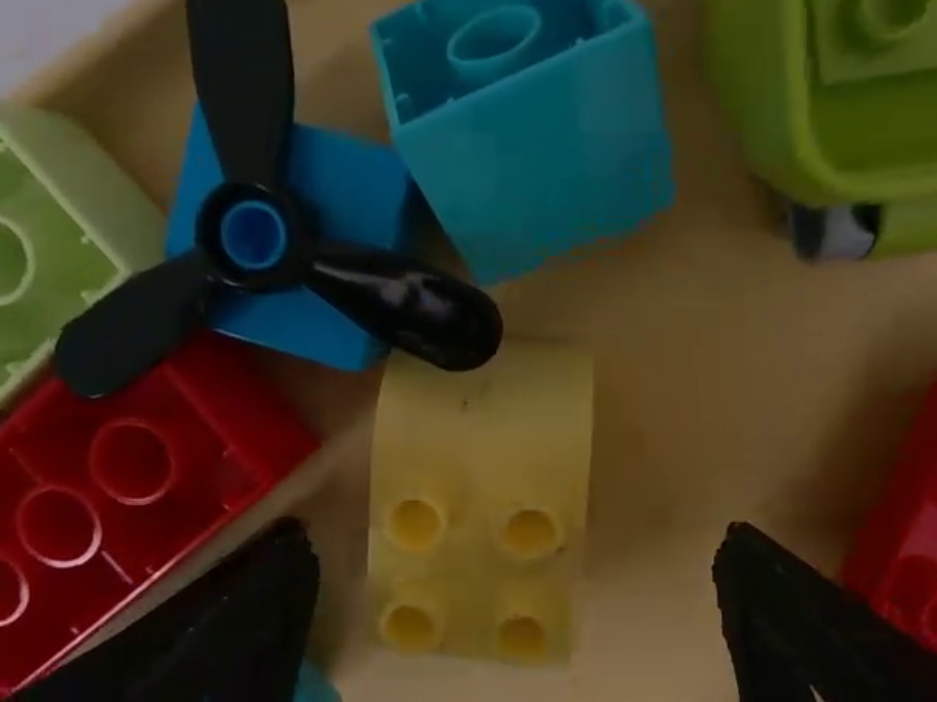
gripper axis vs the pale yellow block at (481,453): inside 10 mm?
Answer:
No
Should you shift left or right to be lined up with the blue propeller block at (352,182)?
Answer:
Left
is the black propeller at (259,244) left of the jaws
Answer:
Yes
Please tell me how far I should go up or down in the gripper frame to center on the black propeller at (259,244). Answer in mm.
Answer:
49 mm up
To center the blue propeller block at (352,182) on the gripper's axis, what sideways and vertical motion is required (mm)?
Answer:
22 mm to the left, then 55 mm up
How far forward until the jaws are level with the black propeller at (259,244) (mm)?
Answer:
Approx. 6 mm
